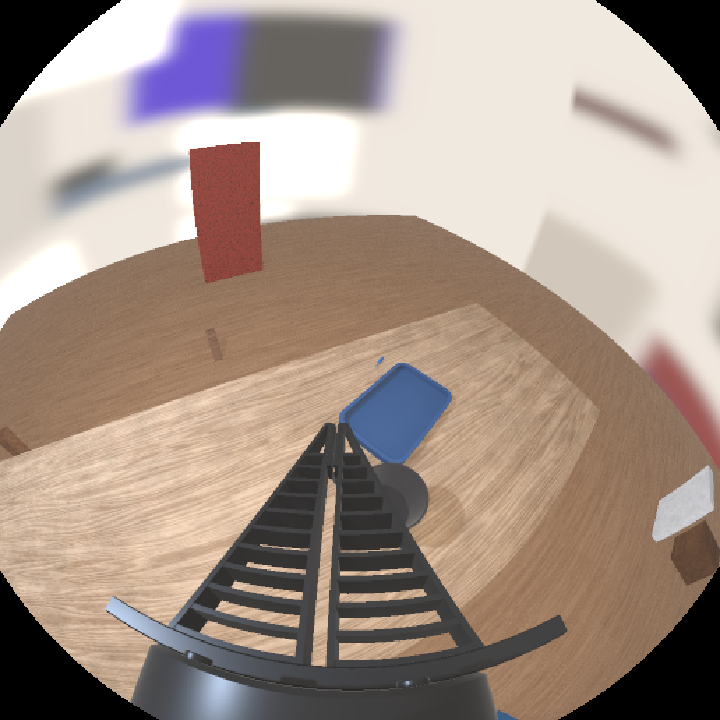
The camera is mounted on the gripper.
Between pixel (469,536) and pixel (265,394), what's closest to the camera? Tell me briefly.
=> Pretty sure it's pixel (469,536).
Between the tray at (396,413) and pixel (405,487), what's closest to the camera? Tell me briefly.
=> Pretty sure it's pixel (405,487).
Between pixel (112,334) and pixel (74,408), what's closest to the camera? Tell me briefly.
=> Pretty sure it's pixel (74,408).
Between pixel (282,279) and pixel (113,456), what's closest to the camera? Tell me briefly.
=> Pretty sure it's pixel (113,456).
